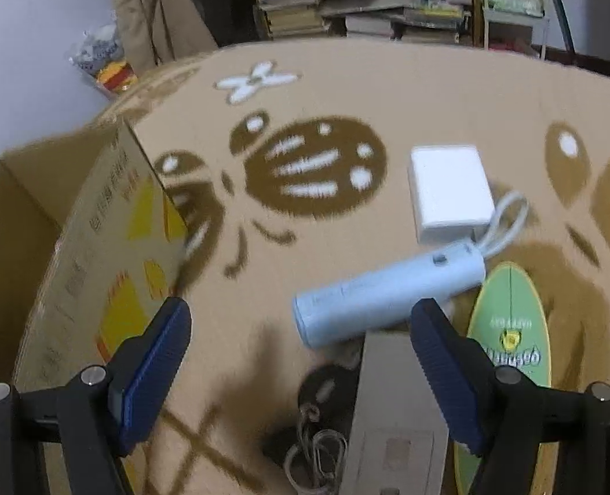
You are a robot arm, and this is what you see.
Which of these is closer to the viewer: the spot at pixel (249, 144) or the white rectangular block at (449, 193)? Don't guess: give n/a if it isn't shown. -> The white rectangular block at (449, 193).
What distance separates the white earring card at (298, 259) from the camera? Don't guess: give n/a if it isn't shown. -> n/a
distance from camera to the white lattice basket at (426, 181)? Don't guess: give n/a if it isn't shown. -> n/a
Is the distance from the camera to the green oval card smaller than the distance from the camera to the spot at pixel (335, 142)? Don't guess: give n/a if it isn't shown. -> Yes.
